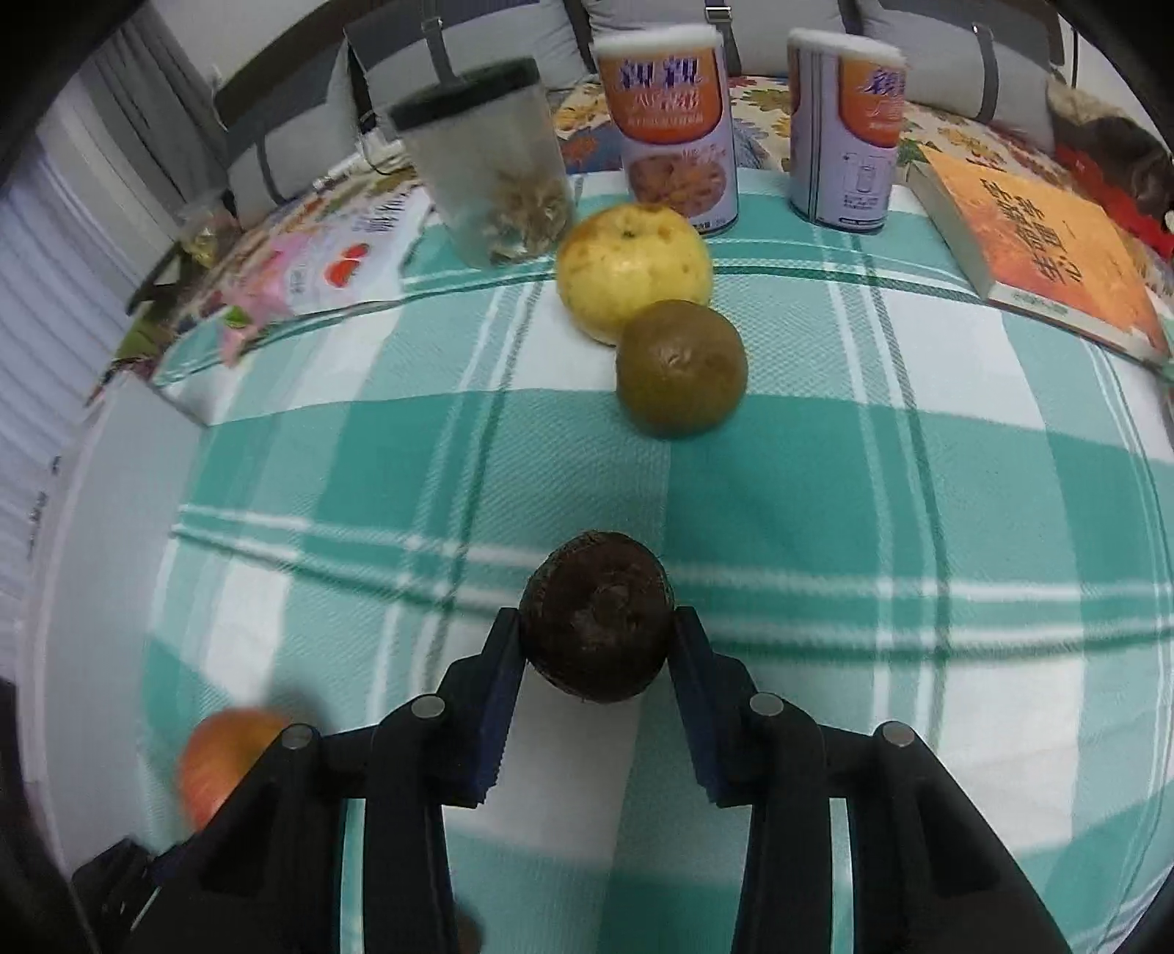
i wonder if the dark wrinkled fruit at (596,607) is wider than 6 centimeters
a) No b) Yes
a)
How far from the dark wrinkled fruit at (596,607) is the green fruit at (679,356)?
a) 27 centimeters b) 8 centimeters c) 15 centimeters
b)
